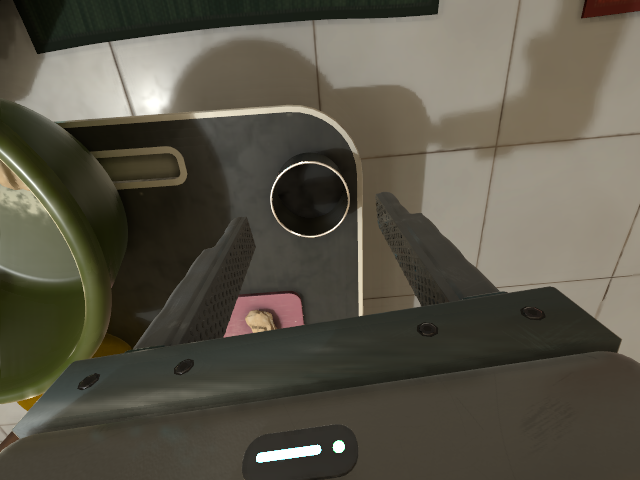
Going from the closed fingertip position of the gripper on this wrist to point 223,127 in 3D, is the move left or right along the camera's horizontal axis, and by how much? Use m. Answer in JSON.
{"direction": "left", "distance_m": 0.077}

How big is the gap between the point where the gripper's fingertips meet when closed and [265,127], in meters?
0.10

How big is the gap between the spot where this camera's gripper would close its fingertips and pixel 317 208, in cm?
8.4

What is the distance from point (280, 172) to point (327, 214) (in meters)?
0.07

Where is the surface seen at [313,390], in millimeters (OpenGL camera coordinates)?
(-1, -31, -63)

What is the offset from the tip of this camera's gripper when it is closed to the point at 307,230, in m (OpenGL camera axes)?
(-0.007, -0.005, -0.058)

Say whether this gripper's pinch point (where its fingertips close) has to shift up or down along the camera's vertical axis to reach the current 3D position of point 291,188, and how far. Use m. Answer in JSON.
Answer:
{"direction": "up", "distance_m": 0.035}

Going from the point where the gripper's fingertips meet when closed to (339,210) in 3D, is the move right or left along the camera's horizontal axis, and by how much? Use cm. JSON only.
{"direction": "right", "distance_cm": 2.2}

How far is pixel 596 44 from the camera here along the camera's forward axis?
0.47m

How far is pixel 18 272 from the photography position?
305 millimetres

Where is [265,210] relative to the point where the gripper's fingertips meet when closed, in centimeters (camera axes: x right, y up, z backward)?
(-4.8, 1.5, -8.1)

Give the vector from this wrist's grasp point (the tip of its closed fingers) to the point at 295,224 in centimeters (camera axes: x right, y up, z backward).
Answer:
(-1.7, 0.1, -6.3)

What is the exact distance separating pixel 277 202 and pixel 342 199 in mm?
58

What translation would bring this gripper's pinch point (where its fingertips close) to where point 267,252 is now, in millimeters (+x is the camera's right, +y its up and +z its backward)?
(-49, -26, -101)

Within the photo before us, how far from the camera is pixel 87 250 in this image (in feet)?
0.59

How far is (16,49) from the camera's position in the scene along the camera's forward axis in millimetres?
444

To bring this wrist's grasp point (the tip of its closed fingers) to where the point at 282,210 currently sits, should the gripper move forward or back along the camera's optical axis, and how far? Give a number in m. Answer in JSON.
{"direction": "forward", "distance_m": 0.067}

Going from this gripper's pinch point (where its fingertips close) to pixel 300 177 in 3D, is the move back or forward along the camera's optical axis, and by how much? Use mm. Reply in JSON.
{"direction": "forward", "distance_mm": 69}

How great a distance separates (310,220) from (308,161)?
2.82 inches

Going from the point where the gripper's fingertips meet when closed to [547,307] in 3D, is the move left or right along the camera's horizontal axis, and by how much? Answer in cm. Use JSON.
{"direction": "right", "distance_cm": 5.7}
